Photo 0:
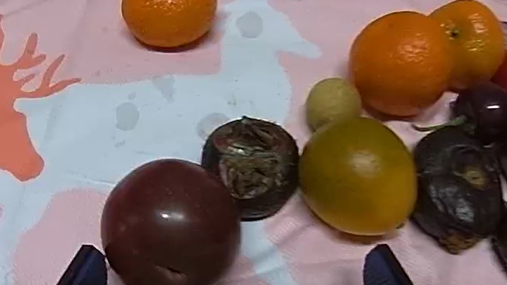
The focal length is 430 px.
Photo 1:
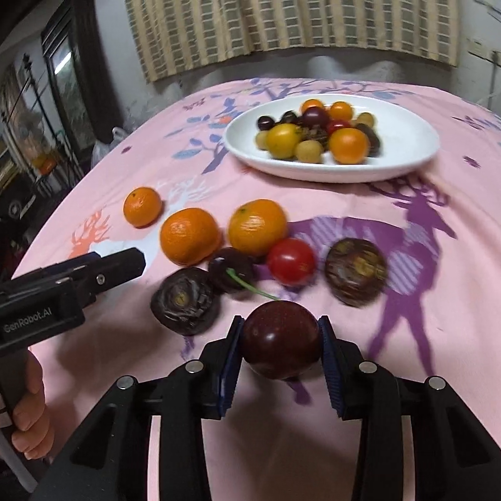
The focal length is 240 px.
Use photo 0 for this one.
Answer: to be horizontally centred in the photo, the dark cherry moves right.
